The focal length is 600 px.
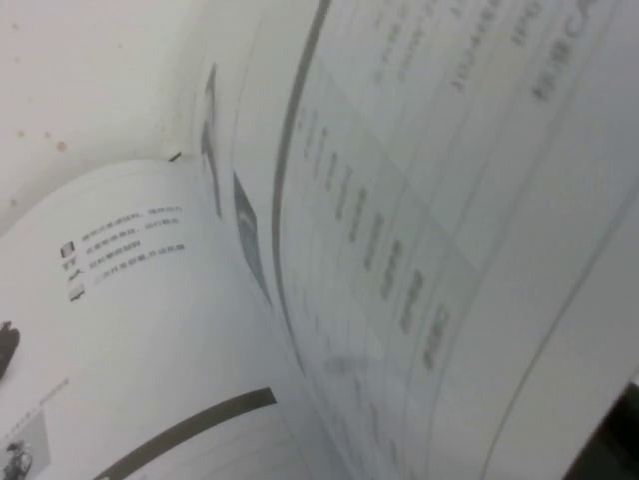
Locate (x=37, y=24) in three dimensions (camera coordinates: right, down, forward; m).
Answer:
(-0.133, -0.107, 0.290)

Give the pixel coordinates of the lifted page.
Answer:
(419, 251)

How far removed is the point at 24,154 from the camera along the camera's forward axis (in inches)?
12.65

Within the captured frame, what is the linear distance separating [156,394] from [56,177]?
0.514 ft

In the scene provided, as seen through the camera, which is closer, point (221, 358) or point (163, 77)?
point (221, 358)

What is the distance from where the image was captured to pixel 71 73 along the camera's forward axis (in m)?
0.310

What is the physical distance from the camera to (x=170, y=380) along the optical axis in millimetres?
246

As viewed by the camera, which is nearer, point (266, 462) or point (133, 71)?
point (266, 462)

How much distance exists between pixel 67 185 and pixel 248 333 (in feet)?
0.507

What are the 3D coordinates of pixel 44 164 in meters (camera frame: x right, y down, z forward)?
(-0.147, -0.045, 0.329)

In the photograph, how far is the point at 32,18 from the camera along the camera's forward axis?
28.7 cm

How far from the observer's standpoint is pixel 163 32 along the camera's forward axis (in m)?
0.320

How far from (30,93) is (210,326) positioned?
0.506 ft

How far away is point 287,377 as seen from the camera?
243mm

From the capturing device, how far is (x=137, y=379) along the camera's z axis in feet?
0.826

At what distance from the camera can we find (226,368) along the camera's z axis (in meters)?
0.246

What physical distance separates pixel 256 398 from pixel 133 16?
20.3cm
